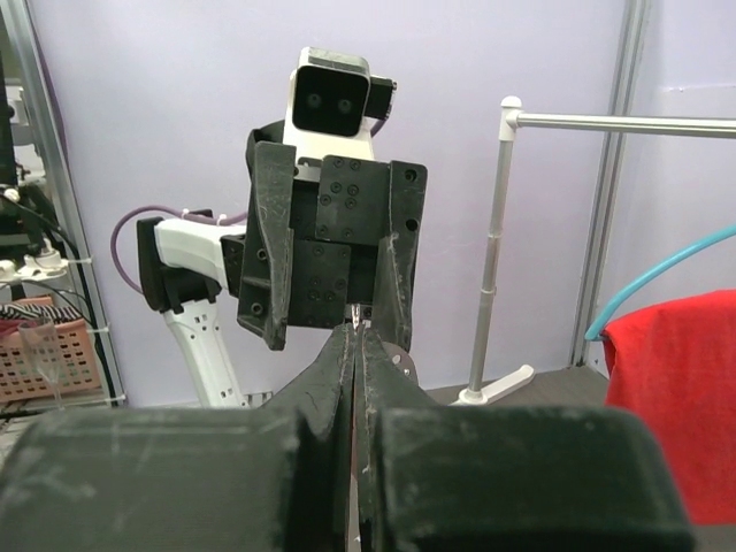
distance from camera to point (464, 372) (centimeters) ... 103.7
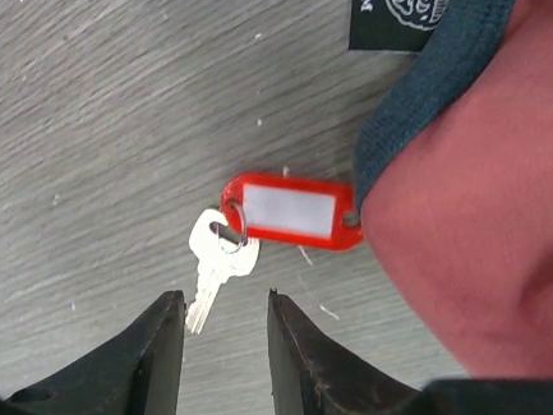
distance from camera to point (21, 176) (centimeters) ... 19.1
